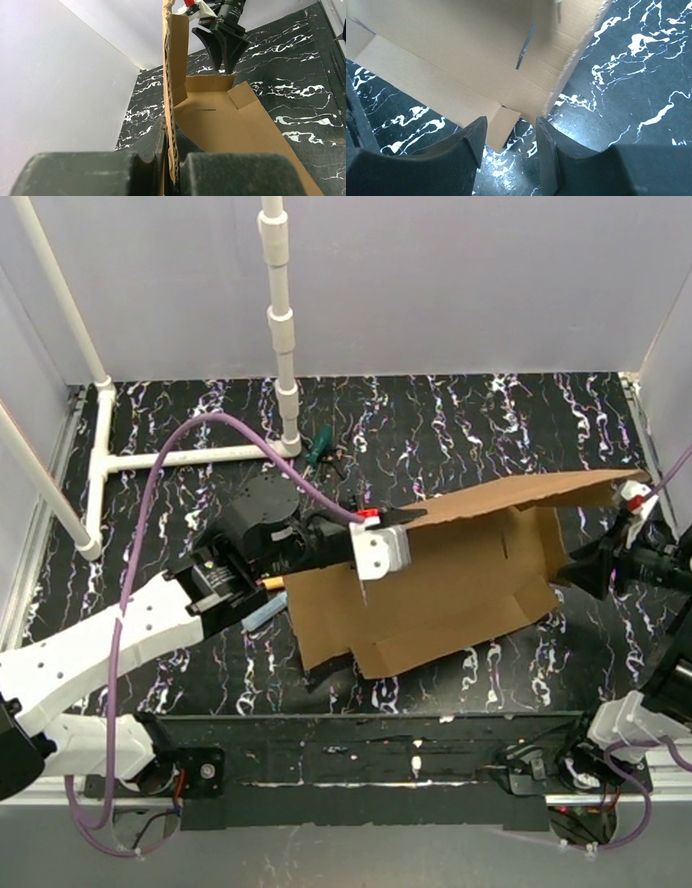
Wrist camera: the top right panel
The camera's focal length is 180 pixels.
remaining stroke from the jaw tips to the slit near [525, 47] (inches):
4
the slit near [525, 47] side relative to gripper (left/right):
right
